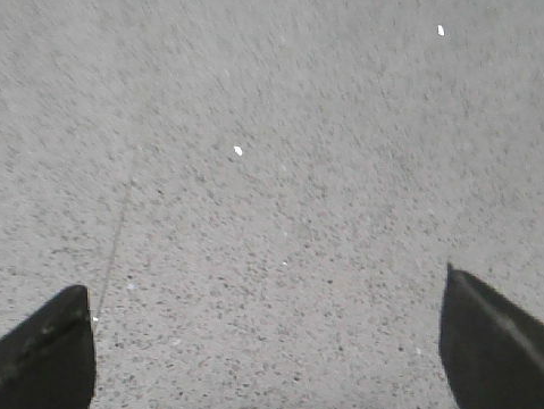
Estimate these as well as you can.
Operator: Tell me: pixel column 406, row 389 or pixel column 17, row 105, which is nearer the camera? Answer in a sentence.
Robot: Pixel column 406, row 389 and pixel column 17, row 105 differ in depth, and the closer of them is pixel column 406, row 389.
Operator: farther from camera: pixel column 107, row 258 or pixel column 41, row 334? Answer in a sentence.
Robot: Of pixel column 107, row 258 and pixel column 41, row 334, the one with the larger depth is pixel column 107, row 258.
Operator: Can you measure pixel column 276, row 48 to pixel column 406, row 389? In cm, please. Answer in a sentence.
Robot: The Euclidean distance from pixel column 276, row 48 to pixel column 406, row 389 measures 25.8 cm.
